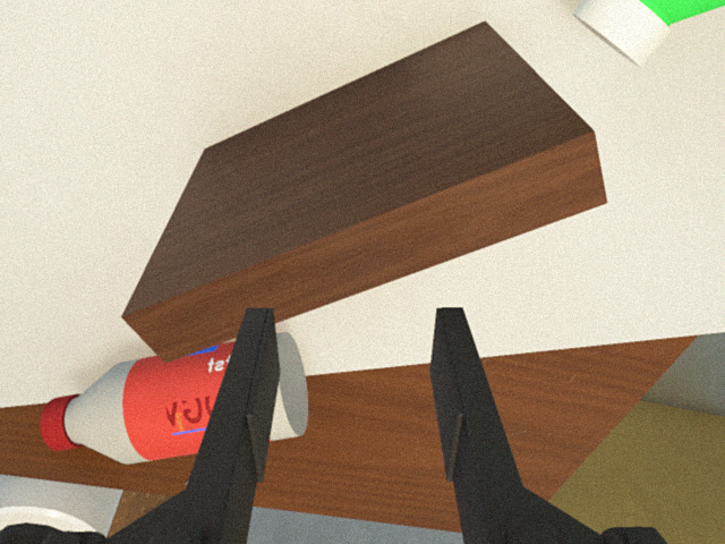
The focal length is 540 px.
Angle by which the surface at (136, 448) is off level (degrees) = 3
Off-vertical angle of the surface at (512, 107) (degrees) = 0
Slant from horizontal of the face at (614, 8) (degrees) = 45
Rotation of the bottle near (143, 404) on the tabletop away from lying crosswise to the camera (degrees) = 12
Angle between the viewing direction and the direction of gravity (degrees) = 37
